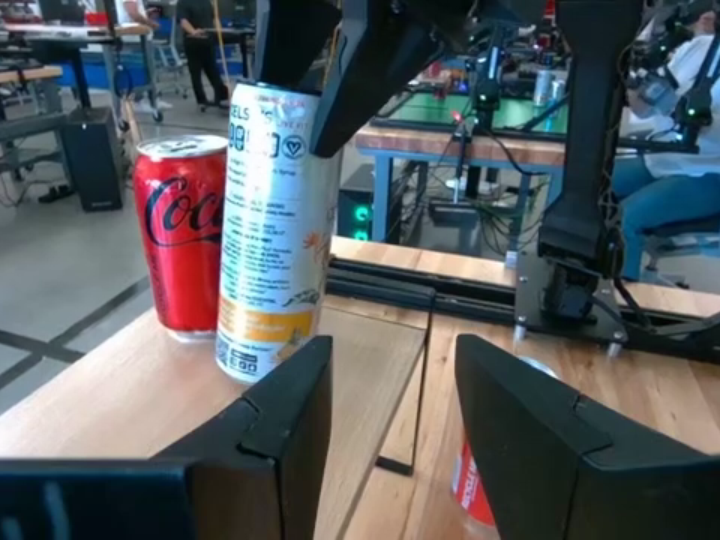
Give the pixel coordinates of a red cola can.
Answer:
(180,233)

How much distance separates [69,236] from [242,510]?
3.278m

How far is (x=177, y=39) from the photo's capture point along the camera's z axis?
522.0 centimetres

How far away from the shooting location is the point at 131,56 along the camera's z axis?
16.003 ft

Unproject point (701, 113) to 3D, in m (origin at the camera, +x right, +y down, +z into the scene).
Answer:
(1.011, -0.464, 1.440)

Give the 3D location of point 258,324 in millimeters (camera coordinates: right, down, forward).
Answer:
(-54, 29, 258)

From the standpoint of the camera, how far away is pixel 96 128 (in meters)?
3.103

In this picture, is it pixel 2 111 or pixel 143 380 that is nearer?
pixel 143 380

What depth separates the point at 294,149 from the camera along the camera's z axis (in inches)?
8.81

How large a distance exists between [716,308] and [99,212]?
3.380 meters

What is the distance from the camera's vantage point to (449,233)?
2.609 meters

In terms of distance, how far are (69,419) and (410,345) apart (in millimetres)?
208

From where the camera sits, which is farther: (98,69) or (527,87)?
(98,69)

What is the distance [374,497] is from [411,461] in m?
0.050

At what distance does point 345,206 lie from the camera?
2.203 metres

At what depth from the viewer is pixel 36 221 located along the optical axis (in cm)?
301.5

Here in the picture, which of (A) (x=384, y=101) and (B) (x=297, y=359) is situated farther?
(A) (x=384, y=101)

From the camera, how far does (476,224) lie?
8.823 feet
